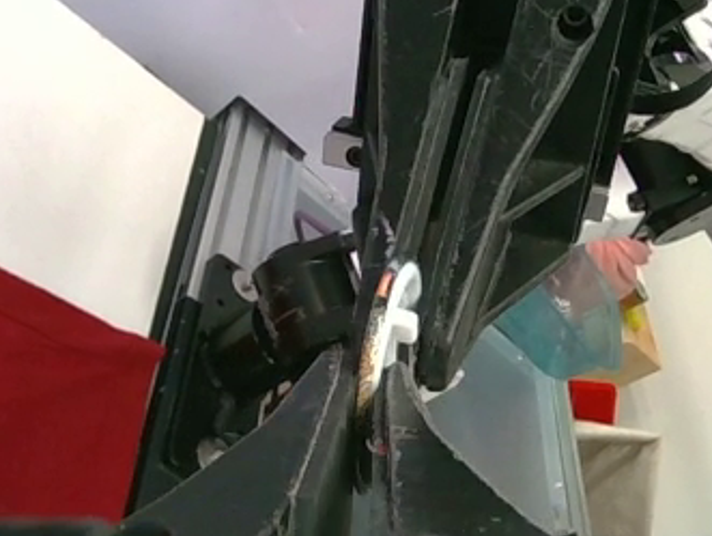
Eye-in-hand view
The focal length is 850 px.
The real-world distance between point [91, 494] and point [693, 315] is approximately 248 cm.
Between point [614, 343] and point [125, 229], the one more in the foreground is point [125, 229].
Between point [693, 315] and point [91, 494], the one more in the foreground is point [91, 494].
